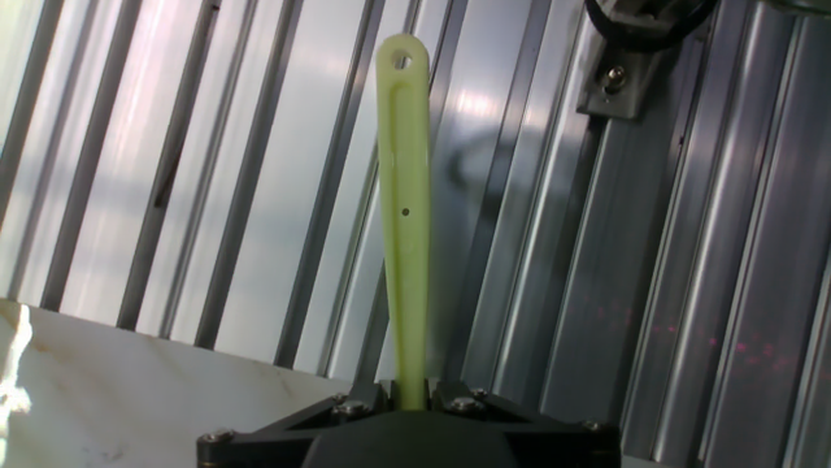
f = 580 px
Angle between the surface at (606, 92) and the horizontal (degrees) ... 16 deg
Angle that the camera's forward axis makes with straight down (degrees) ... 4 deg
